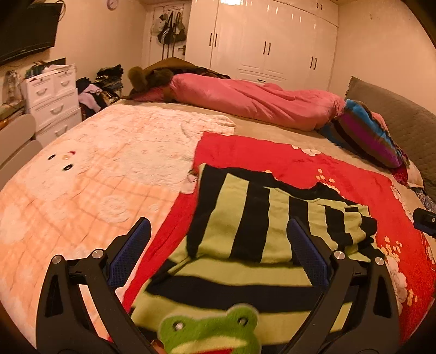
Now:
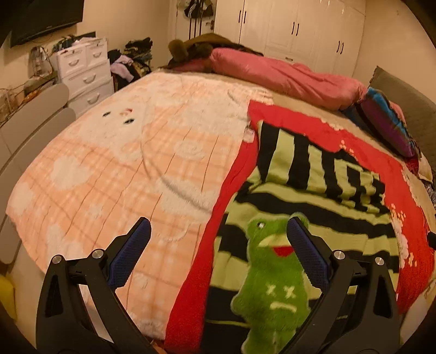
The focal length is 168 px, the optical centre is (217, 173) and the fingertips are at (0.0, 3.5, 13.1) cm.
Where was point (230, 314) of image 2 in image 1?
out of view
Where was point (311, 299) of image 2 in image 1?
out of view
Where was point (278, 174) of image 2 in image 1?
[216, 247]
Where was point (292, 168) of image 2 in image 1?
[239, 234]
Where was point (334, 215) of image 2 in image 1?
[303, 291]
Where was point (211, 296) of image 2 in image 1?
out of view
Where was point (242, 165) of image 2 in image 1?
[170, 231]
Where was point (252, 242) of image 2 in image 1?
[163, 346]
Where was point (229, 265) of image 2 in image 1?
out of view
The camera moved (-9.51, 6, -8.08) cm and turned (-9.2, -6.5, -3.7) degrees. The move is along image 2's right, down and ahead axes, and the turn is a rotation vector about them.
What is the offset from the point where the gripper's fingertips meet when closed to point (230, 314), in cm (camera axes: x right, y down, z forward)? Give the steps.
Same point in image 1: out of view, so can't triangulate
Estimated depth ≈ 13.0 cm
Right of the camera ≈ 1.3 cm
Down from the camera ≈ 14.9 cm
From the fingertips = (right, down, depth) − fingertips = (1.3, 14.9, 13.0) − (0.0, 3.5, 13.1) = (1.3, 11.4, -0.1) cm
Between the fingers? no
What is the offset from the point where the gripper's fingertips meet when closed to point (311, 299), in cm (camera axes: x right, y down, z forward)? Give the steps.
Same point in image 1: out of view, so can't triangulate
Estimated depth ≈ 15.2 cm
Right of the camera ≈ 12.7 cm
Down from the camera ≈ 17.1 cm
From the fingertips = (right, down, depth) − fingertips = (12.7, 17.1, 15.2) − (0.0, 3.5, 13.1) = (12.7, 13.6, 2.1) cm
Between the fingers? no
